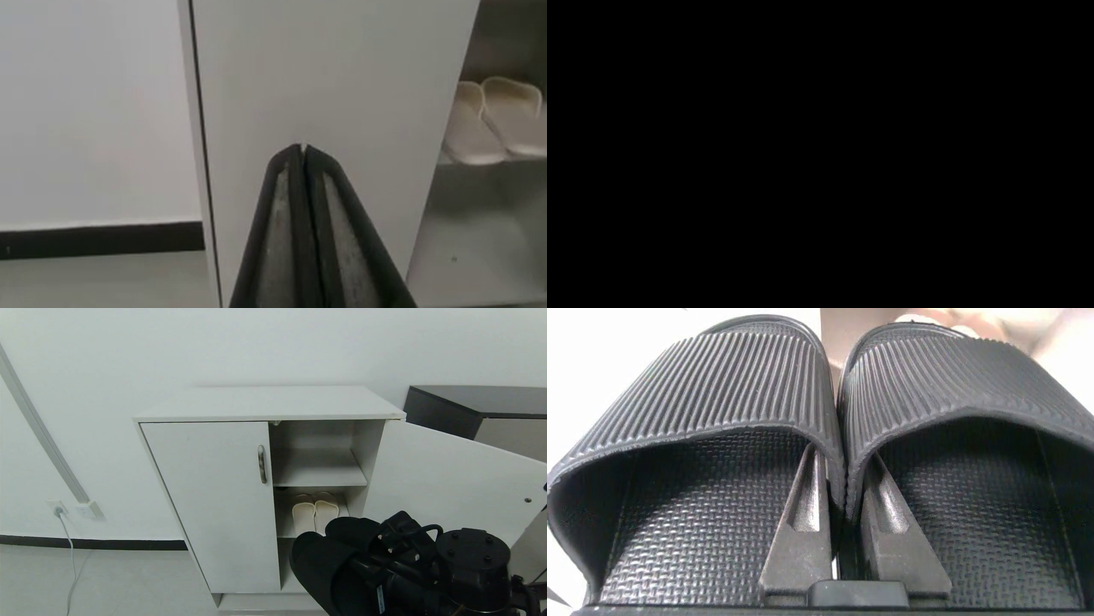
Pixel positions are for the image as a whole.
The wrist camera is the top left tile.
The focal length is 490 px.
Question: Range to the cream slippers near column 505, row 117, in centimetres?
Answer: 63 cm

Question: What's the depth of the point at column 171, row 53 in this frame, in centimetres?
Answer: 68 cm

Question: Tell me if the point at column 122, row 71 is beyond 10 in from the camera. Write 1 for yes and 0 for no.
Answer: 1

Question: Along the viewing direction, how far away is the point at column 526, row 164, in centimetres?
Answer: 75 cm

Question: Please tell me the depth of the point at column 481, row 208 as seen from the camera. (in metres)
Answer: 0.80 m

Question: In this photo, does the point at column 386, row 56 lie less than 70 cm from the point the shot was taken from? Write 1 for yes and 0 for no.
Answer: 1

